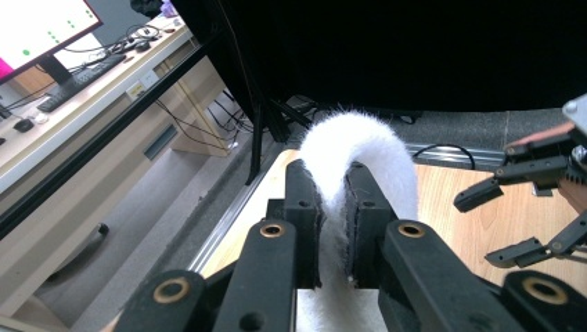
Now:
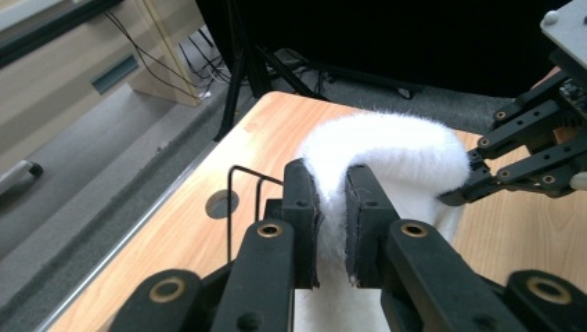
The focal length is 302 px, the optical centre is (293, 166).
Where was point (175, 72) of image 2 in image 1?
[206, 131]
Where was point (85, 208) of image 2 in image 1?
[146, 256]
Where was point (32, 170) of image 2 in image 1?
[101, 230]
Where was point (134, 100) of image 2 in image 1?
[175, 158]
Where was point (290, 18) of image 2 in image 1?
[296, 72]
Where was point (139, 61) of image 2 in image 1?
[177, 128]
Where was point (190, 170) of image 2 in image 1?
[229, 214]
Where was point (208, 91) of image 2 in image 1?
[235, 142]
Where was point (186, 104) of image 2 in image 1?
[218, 156]
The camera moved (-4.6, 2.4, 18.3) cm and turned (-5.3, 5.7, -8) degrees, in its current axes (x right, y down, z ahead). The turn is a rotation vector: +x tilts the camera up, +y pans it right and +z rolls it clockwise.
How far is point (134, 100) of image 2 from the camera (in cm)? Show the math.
In image 1: (175, 158)
Lens distortion: small
Corrected for the turn = (175, 158) rotated by (5.3, -5.7, 8) degrees = (142, 109)
Shift in y = 109 - 100 = 9 px, too small to triangulate
Depth by eye ≈ 177.3 cm
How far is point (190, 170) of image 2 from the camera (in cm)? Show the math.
In image 1: (229, 214)
Lens distortion: small
Corrected for the turn = (229, 214) rotated by (5.3, -5.7, 8) degrees = (193, 175)
Shift in y = 175 - 170 = 5 px, too small to triangulate
Depth by eye ≈ 132.0 cm
